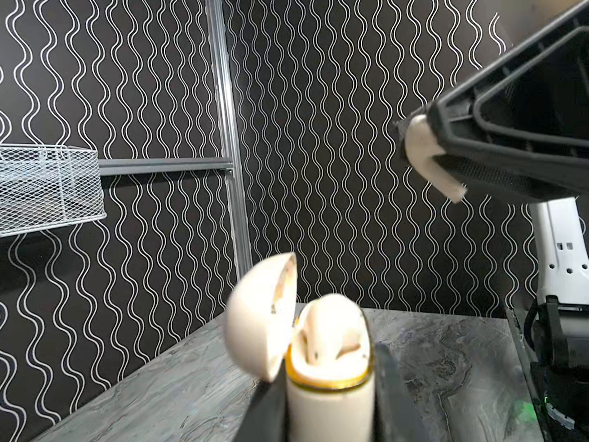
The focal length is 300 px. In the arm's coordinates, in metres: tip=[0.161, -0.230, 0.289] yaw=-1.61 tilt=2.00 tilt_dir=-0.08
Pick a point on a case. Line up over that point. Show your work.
Case: pixel (329, 415)
Spot straight below the gripper: below the picture
Offset right in the picture ≈ 0.000 m
Offset up in the picture ≈ -0.030 m (measured parallel to the ground, though from here the point appears above the landing spot)
Picture right, in the arm's axes = (cos(yaw), sin(yaw)) = (cos(-1.61), sin(-1.61)) = (-0.039, -0.999)
Picture up, in the arm's axes = (-sin(yaw), cos(yaw)) = (0.999, -0.039)
Move = offset right × picture right + offset up × picture up = 0.000 × (-0.039, -0.999) + (-0.030) × (0.999, -0.039) = (-0.030, 0.001) m
Goal = tip + move = (0.161, -0.230) + (-0.030, 0.001) = (0.131, -0.229) m
Distance to move = √((-0.030)² + 0.001²) = 0.030 m
Lined up already (within 0.02 m)? 0.030 ≥ 0.02, so no
